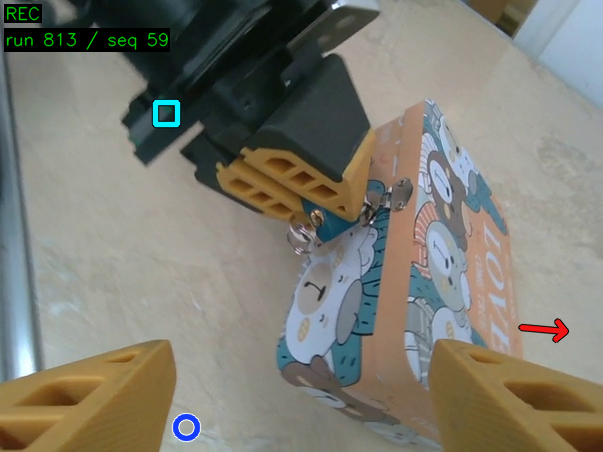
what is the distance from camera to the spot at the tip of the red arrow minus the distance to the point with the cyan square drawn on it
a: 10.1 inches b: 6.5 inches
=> b
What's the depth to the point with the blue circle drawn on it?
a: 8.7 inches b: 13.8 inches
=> a
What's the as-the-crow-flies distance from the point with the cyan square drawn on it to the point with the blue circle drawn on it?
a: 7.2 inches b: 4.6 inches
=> a
